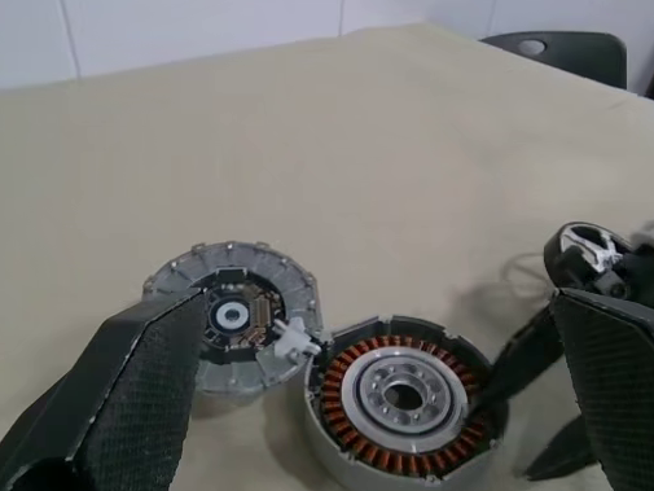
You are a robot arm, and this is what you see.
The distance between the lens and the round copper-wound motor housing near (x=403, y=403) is 21.6 centimetres.
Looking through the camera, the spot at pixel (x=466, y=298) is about 30.4 centimetres away.
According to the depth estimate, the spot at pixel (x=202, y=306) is 10.4 centimetres from the camera.
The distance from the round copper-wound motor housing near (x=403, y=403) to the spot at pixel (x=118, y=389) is 17.0 centimetres.
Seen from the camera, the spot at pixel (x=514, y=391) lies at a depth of 21.5 centimetres.
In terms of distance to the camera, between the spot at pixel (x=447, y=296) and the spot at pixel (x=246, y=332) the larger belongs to the spot at pixel (x=447, y=296).
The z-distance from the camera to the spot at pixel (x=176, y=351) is 8.6 centimetres.
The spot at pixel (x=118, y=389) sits 6.5 centimetres from the camera.
